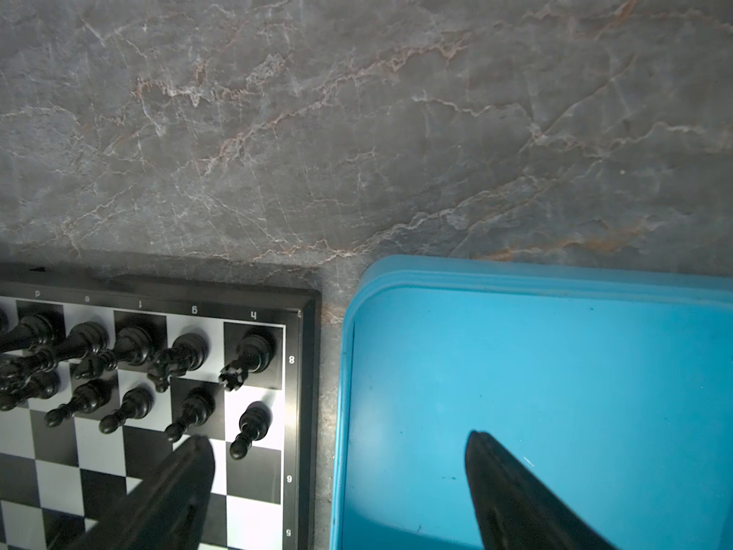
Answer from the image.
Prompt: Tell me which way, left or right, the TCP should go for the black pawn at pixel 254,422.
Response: left

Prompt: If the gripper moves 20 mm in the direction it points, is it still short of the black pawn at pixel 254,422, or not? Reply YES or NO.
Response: YES

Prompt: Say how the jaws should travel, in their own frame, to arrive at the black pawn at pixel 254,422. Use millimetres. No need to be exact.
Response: 40 mm left, 44 mm down, 45 mm forward

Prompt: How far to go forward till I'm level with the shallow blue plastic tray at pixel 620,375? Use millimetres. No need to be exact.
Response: 45 mm

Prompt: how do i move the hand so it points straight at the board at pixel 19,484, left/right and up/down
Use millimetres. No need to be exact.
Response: 199 mm left, 111 mm down

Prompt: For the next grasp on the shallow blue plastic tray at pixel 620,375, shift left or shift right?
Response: right

